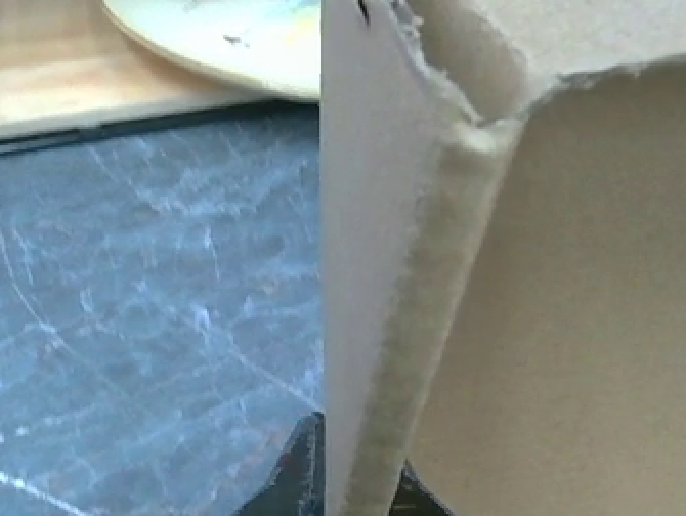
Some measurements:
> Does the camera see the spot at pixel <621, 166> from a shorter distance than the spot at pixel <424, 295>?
no
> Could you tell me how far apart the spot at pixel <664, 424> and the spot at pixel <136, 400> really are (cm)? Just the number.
18.1
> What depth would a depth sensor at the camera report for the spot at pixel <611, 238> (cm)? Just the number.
15.0
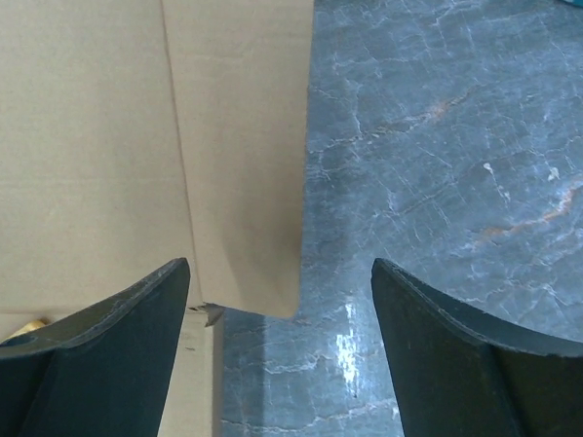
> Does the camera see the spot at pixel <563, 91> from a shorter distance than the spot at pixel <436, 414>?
no
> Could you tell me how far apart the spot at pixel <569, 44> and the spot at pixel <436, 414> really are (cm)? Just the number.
32.6
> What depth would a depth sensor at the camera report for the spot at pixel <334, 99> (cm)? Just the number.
29.1
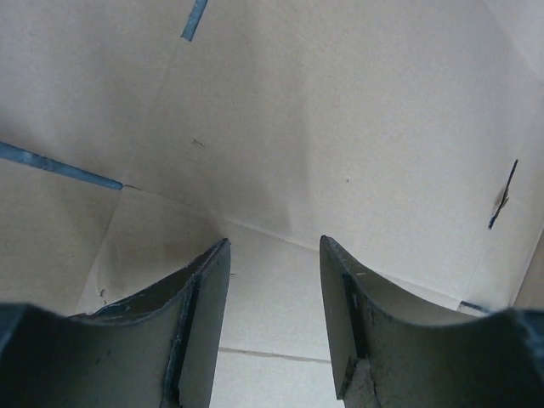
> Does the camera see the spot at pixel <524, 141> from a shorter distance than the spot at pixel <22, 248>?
no
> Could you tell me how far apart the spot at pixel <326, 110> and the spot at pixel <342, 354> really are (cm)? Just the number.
11.1
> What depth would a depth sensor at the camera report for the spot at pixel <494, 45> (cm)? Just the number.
22.0
